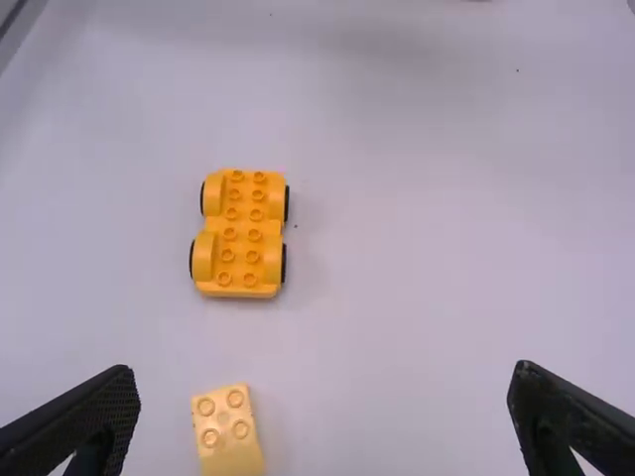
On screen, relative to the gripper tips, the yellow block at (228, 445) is lower.
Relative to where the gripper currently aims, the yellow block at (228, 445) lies 5 cm left and 12 cm down.
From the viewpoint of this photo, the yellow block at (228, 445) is 21 cm away.
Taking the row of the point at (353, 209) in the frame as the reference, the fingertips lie below it.
